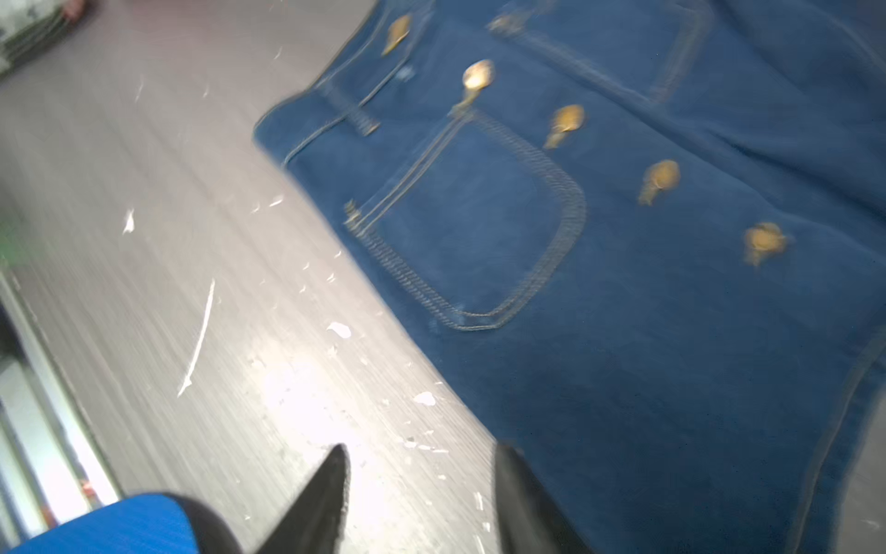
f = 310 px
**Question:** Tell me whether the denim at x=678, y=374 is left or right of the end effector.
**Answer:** right

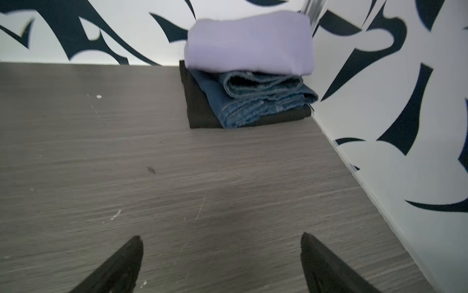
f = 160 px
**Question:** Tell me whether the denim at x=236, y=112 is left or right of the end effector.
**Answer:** right

